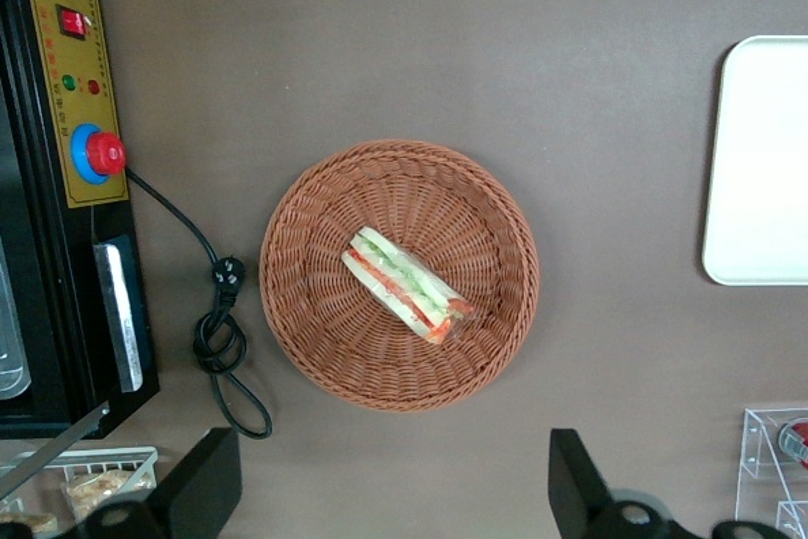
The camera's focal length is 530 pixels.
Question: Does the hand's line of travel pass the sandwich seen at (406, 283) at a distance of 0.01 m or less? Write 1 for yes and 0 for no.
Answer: 0

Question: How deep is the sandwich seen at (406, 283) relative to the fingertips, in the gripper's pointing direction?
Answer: 0.347 m.

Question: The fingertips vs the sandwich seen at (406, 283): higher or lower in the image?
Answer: Lower.

